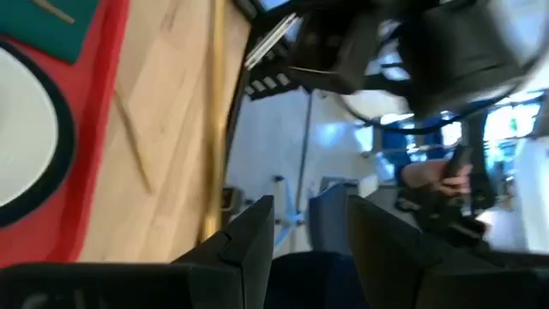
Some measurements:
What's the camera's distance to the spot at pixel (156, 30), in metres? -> Around 0.447 m.
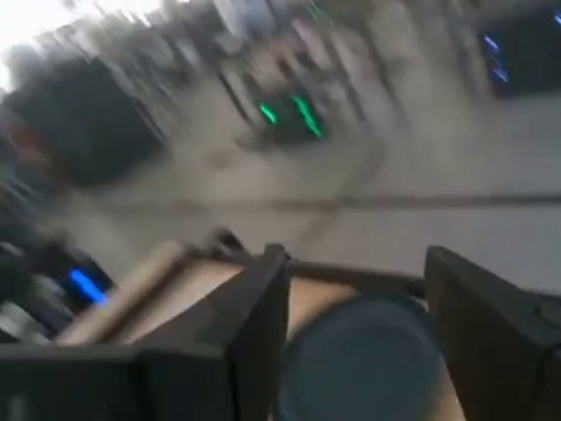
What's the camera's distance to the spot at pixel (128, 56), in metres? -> Around 3.817 m.
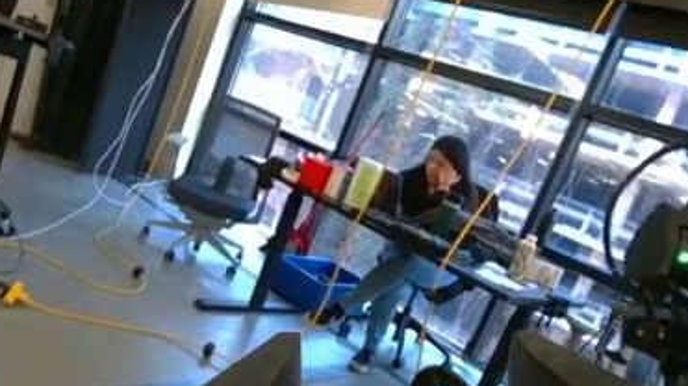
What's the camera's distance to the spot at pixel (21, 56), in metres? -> Around 2.803 m.
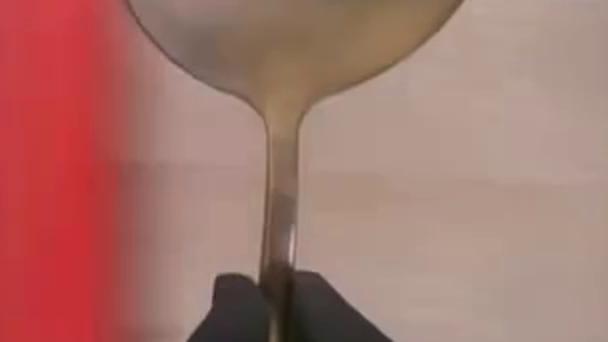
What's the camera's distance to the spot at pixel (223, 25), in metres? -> Around 0.098 m.
